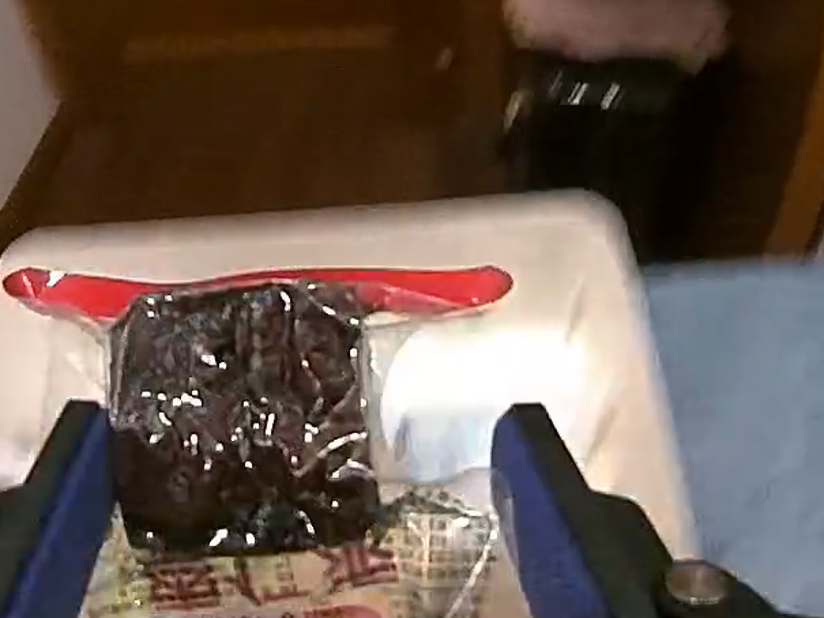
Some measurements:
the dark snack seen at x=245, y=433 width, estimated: 4 centimeters.
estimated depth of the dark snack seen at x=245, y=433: 12 centimeters.
